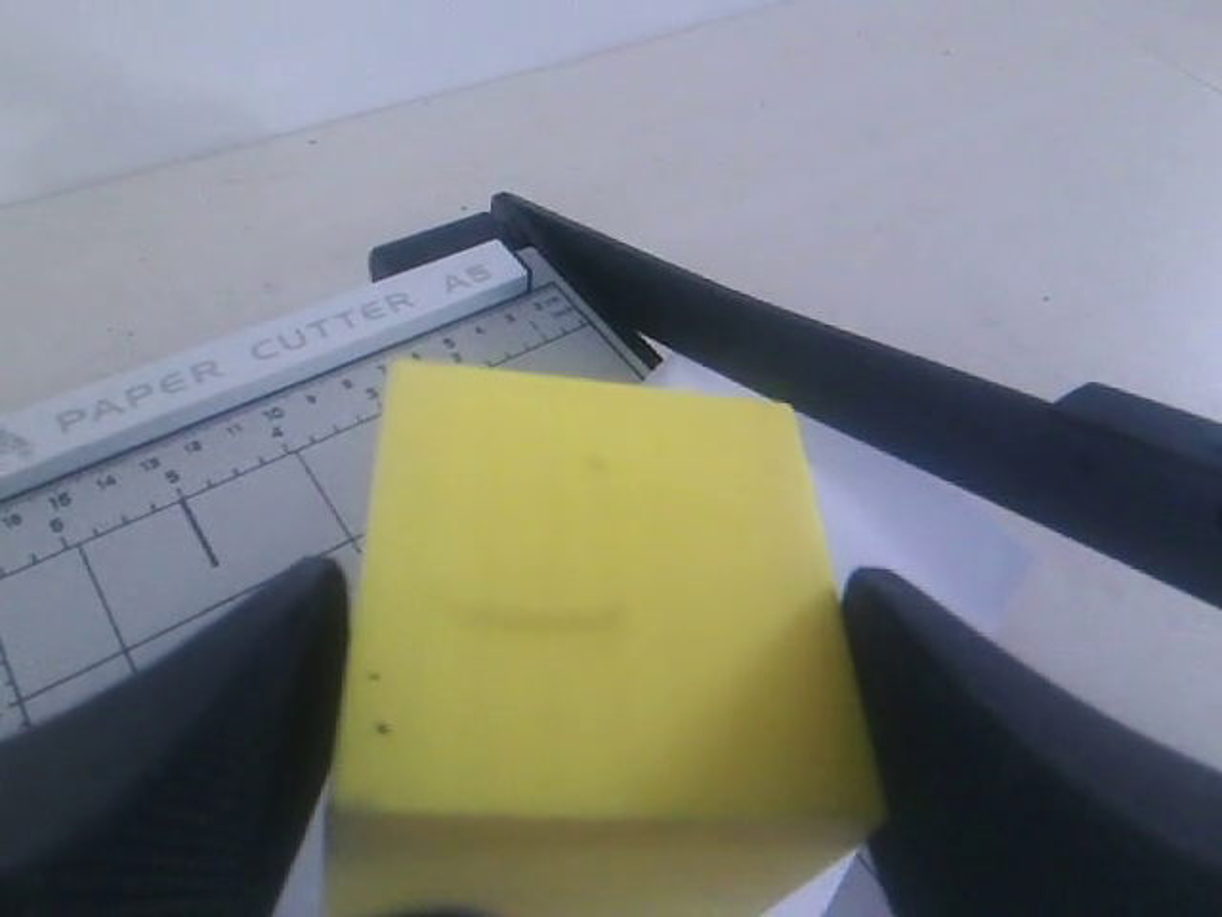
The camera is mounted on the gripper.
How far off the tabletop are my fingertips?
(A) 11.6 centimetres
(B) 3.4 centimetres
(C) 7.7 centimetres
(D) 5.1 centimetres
A

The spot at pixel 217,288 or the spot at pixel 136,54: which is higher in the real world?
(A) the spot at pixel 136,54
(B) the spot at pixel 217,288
A

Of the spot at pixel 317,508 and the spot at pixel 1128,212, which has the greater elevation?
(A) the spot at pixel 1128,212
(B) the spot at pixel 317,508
B

